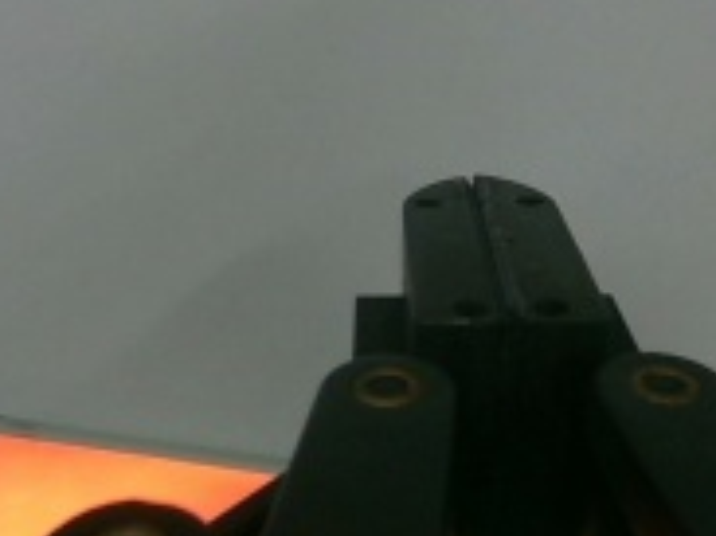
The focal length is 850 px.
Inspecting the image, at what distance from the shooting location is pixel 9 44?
0.534 feet

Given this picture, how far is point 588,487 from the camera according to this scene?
7.9cm

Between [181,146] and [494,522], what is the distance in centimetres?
9.7

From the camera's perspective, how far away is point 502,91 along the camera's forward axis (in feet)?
0.510

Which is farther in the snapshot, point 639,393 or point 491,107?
point 491,107

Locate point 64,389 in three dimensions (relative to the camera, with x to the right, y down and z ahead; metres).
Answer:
(-0.046, 0.019, 0.138)

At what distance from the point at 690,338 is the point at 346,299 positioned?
0.186 ft

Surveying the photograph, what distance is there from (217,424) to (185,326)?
17mm

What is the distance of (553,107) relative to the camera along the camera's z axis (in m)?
0.154

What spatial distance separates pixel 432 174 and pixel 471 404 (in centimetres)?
7.6

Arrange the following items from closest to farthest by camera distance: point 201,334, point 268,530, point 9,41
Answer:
1. point 268,530
2. point 201,334
3. point 9,41

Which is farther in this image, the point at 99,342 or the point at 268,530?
the point at 99,342

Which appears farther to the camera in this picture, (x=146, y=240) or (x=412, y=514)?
(x=146, y=240)

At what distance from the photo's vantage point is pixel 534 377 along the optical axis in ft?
0.261

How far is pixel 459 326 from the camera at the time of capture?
8.0 cm

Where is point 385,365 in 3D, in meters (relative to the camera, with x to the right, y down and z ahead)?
(0.003, 0.009, 0.077)

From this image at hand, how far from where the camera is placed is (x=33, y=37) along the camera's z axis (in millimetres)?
163

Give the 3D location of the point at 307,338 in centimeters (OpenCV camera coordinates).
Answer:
(-0.8, 1.1, 14.0)

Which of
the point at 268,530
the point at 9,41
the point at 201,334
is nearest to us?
the point at 268,530

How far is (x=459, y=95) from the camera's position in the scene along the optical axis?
156mm

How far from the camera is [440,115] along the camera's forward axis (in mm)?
154

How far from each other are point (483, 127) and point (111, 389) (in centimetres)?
7.7

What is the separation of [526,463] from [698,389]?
0.017 meters
